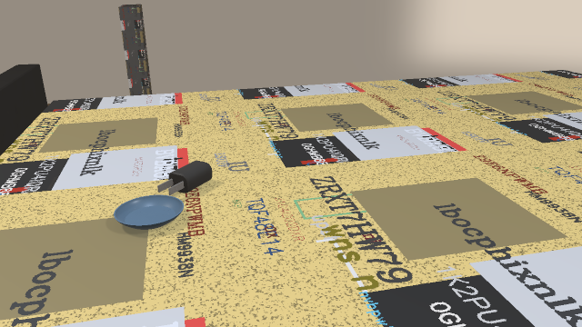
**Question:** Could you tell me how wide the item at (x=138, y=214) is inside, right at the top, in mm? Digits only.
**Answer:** 53

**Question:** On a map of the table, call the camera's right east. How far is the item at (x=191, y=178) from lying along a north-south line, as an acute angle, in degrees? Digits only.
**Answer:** 29

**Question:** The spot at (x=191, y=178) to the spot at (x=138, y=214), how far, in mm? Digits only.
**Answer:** 60

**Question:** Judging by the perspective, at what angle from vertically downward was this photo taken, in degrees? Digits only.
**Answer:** 69

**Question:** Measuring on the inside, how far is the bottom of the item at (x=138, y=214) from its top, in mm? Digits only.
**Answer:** 7

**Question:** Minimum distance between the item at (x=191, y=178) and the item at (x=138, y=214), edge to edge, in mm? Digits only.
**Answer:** 6

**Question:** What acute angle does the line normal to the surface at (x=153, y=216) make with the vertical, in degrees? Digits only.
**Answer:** 0

